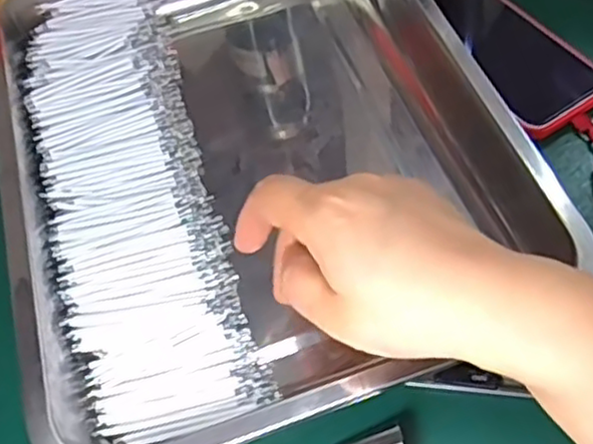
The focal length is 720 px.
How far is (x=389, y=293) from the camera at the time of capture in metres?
0.262

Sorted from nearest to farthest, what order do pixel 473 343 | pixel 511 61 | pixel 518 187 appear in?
pixel 473 343 < pixel 518 187 < pixel 511 61

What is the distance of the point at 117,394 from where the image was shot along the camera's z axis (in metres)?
0.335

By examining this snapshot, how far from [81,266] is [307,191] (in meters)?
0.142

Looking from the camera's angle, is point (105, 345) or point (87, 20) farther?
point (87, 20)

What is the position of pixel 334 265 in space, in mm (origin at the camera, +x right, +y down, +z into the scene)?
(15, 16, 269)

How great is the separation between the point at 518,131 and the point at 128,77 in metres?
0.226

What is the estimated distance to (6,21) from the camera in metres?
0.473

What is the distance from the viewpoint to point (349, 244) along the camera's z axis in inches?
10.45

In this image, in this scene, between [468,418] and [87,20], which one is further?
[87,20]

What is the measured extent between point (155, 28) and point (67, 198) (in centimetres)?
14.8

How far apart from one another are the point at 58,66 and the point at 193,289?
17.8 centimetres

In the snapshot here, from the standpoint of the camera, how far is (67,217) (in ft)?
1.253

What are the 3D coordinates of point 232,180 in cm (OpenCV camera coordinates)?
(-3.7, -2.4, 42.2)

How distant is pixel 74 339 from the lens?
348mm

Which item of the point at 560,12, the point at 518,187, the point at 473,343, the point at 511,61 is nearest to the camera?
the point at 473,343

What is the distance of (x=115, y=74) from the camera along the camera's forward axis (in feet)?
1.414

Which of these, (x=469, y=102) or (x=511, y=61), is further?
(x=511, y=61)

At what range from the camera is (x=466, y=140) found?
38.2 cm

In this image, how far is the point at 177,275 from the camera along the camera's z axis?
0.362 m

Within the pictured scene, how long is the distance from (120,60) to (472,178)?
0.220 metres

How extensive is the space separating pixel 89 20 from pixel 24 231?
17.6cm

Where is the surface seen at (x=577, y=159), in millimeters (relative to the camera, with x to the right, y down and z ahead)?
(163, -36, 406)
